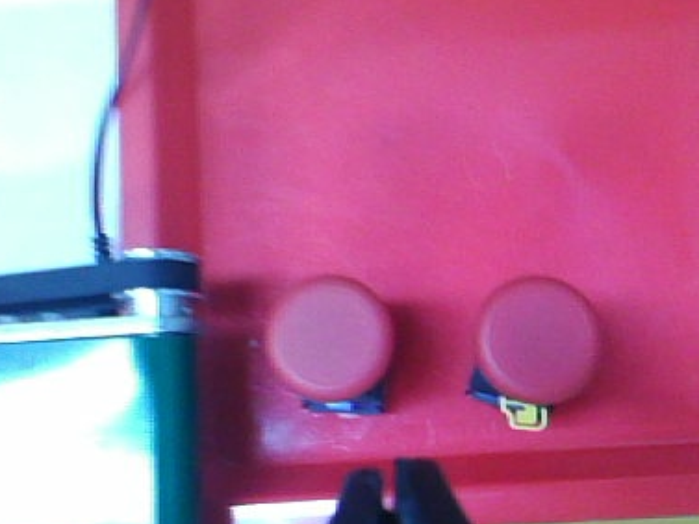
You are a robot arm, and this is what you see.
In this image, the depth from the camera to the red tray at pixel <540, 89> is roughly 36.2cm.
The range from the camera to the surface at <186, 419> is 28.3cm.
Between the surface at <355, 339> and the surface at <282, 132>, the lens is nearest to the surface at <355, 339>.
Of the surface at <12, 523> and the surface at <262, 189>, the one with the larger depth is the surface at <262, 189>.
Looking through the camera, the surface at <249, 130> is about 36.6cm away.
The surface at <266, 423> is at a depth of 34.1cm.
